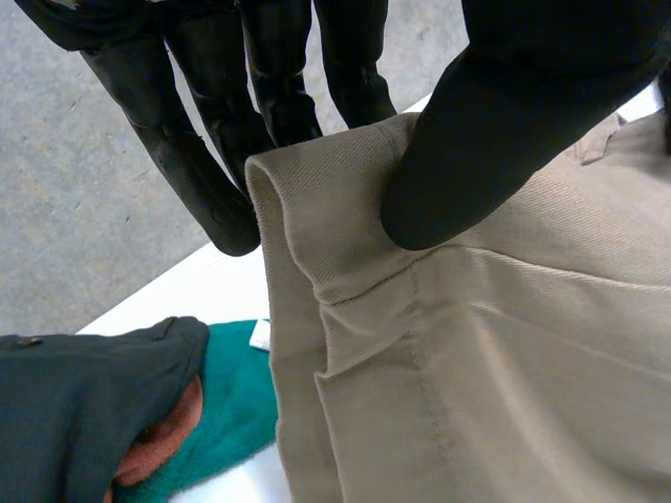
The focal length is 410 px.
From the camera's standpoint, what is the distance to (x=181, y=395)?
0.317 metres

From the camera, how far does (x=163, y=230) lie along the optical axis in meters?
0.640

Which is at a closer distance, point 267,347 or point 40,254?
point 267,347

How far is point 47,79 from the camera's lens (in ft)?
1.677

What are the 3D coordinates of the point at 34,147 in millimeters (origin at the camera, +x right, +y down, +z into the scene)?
(-389, -139, 524)

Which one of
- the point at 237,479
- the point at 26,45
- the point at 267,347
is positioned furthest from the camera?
the point at 26,45

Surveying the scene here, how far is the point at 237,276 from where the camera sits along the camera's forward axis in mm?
546

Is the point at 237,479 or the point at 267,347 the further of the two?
the point at 267,347

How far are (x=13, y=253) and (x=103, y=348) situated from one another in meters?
0.370

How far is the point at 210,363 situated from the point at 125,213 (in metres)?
0.333

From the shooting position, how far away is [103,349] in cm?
29.3

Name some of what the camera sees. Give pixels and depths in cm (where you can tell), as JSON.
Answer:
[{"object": "small white tag", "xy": [259, 333], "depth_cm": 37.5}, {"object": "dark garment", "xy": [73, 410], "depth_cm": 23.8}, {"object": "teal cloth", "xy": [236, 402], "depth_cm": 31.7}, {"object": "tan garment", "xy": [472, 367]}, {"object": "white bench", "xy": [200, 294], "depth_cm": 54.5}]

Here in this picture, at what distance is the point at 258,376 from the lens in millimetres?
341

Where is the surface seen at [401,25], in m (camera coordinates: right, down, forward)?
(0.118, -0.419, 0.747)

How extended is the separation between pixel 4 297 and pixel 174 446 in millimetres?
434

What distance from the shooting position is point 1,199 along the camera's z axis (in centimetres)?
52.2

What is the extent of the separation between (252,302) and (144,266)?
0.255 metres

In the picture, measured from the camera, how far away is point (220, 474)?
0.289 meters
